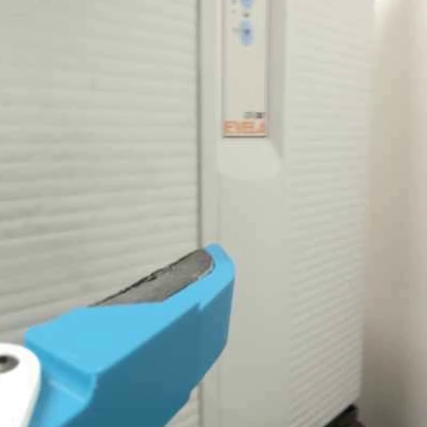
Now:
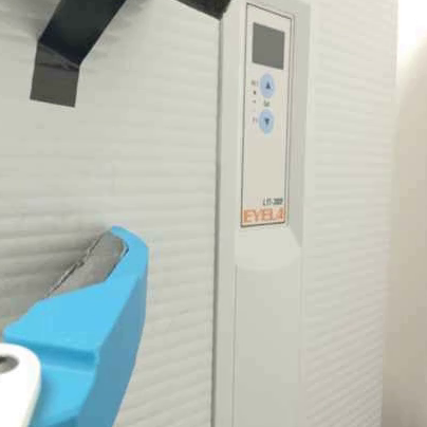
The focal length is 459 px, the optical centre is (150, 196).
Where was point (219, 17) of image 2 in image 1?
out of view
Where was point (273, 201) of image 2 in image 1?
[254, 114]
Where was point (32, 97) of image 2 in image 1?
out of view
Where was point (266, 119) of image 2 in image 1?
[246, 31]
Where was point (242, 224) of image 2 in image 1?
[224, 134]
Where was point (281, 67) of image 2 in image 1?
out of view
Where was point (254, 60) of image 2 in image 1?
out of view
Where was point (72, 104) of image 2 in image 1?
out of view
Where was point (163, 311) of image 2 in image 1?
[147, 212]
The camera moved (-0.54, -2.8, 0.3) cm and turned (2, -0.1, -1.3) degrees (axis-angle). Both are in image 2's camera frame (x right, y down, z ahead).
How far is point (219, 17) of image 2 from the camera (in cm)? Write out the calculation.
Match in image 1: out of view, so can't triangulate
Depth by eye ≈ 12.8 cm
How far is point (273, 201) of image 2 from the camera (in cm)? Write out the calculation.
Match in image 1: (254, 114)
Lens distortion: small
With the camera's turn undone = (254, 114) rotated by (-2, 0.1, 1.3) degrees = (256, 133)
Disparity in y = 133 - 201 = -68 px
Pixels from centre = 133 - 196 = -63 px
Depth = (focal length * move down - pixels from centre * move ahead) / disparity = (459 * (-2.8) - (-63) * 0.3) / (-68) = (-1285.2 - (-18.9)) / (-68) = -1266.3 / (-68) = 18.6 cm
